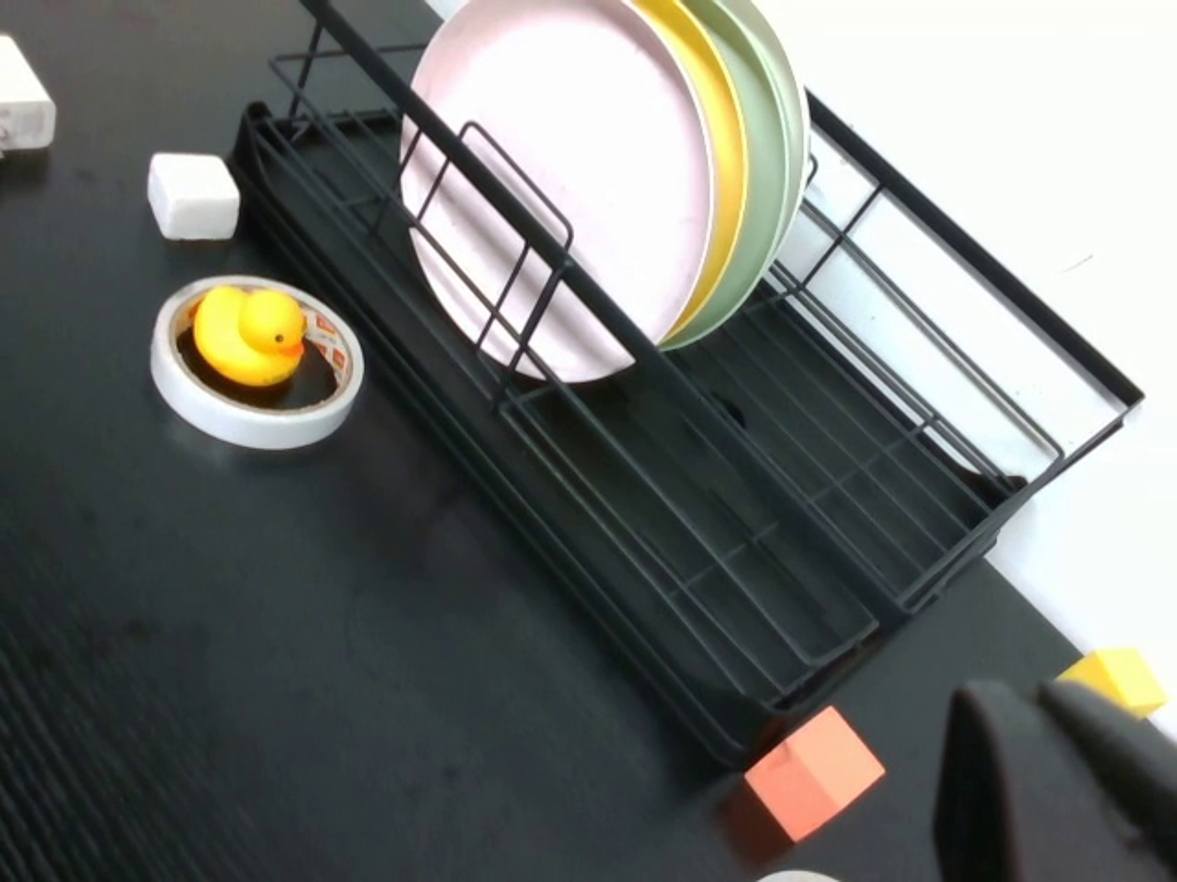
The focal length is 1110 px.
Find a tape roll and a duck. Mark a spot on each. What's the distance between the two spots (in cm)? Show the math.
Tape roll: pixel (230, 421), depth ~ 48.3 cm
Duck: pixel (247, 331), depth ~ 50.1 cm
Gap across the image ~ 4.1 cm
Depth gap = 50.1 - 48.3 = 1.8 cm
Distance = sqrt(gap across the image**2 + depth gap**2) = sqrt(4.1**2 + 1.8**2) = 4.5 cm
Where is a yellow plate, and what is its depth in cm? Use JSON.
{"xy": [712, 100], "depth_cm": 49.7}
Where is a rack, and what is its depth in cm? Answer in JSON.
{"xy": [786, 445], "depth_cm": 65.1}
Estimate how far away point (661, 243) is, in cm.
53.4
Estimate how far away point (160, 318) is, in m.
0.496
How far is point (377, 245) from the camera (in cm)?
59.5
